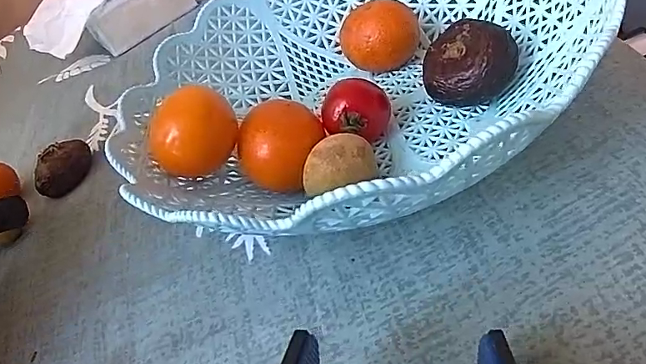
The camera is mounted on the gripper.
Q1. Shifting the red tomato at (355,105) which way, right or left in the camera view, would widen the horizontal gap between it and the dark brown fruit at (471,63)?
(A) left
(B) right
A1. A

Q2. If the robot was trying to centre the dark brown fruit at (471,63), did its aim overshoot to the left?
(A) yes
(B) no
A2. A

